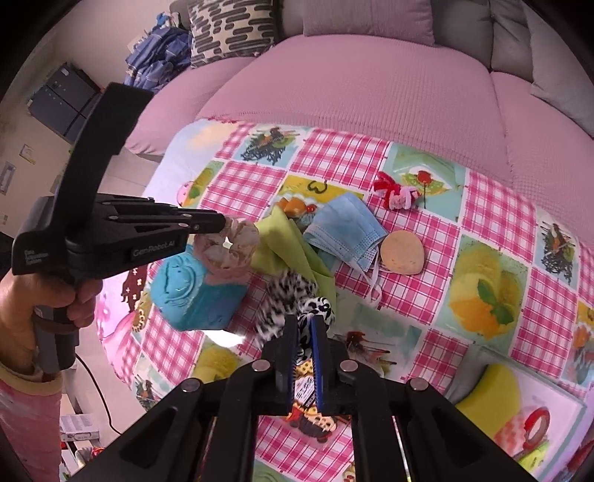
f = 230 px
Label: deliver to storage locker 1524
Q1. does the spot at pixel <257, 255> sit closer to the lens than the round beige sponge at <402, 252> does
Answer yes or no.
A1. No.

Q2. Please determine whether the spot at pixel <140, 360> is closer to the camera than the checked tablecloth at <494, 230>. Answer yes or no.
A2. No.

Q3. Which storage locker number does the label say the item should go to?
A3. The label says it should go to storage locker 1524.

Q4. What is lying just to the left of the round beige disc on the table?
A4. A blue face mask

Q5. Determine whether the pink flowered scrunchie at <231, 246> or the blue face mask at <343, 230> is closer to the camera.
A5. The pink flowered scrunchie sits closer.

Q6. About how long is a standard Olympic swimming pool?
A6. 50 metres

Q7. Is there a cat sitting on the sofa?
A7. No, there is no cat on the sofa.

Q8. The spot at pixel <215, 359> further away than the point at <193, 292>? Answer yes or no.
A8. Yes.

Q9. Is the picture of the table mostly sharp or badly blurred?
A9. Mostly sharp

